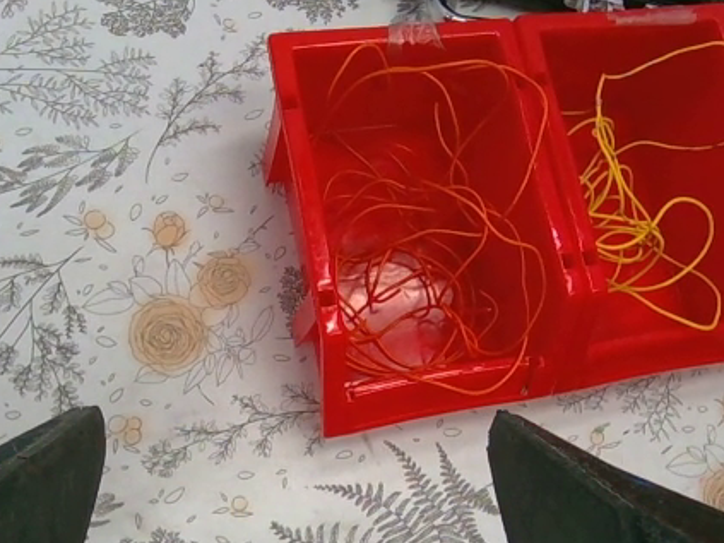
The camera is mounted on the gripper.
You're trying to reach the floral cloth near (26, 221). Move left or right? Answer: left
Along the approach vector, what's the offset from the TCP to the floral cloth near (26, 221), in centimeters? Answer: 18.7
